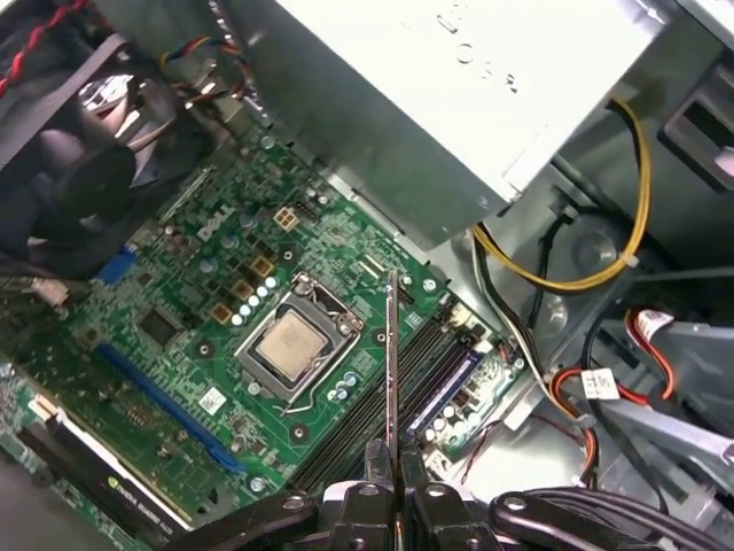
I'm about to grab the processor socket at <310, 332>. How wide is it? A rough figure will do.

7 cm.

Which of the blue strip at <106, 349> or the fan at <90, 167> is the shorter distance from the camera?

The fan.

